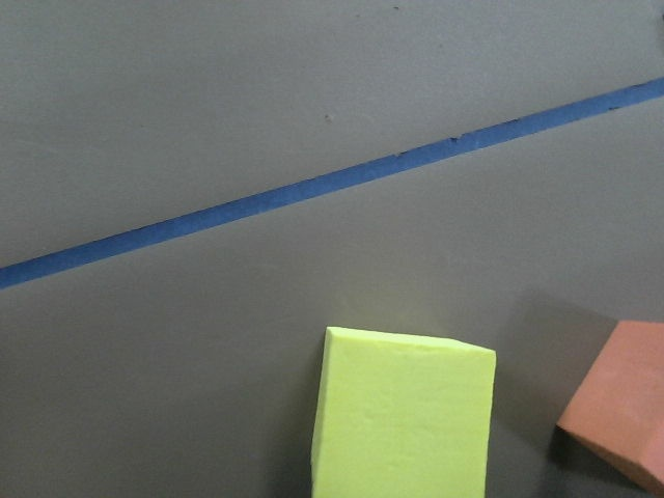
The range from the camera to point 112,33 is 0.25 m.
The distance from the camera to the yellow-green block at 404,421 comes out to 0.18 m.
Taking depth into account, the yellow-green block at 404,421 and point 476,175 are 0.13 m apart.
Point 238,466 has a depth from the camera of 0.23 m.
The depth at point 75,73 is 0.25 m.
The distance of point 383,253 from point 112,33 is about 0.18 m.
